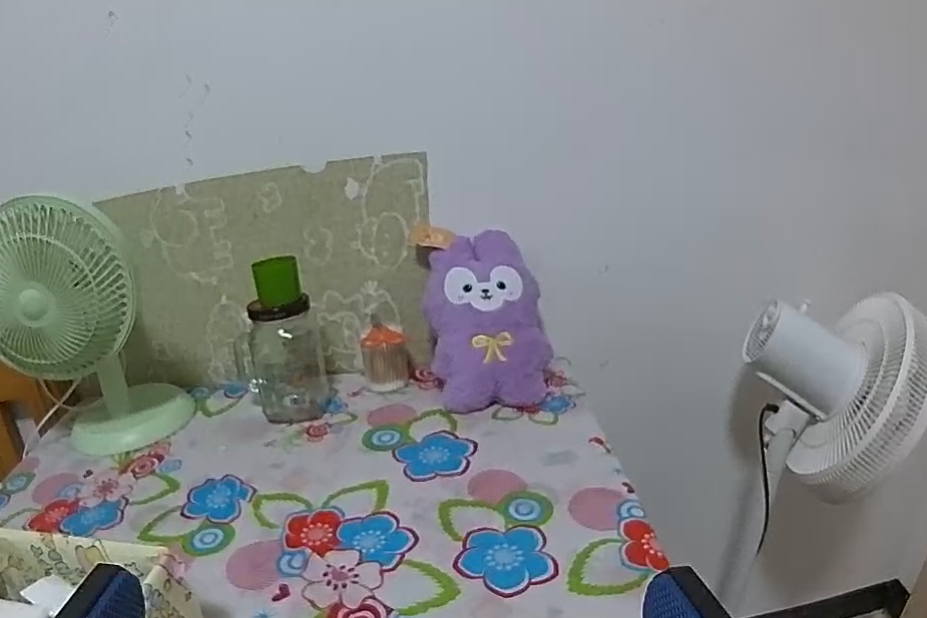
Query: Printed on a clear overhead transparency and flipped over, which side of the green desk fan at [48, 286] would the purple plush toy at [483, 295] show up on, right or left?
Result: left
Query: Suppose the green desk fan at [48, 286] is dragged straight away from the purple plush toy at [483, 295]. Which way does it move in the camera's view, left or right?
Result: left
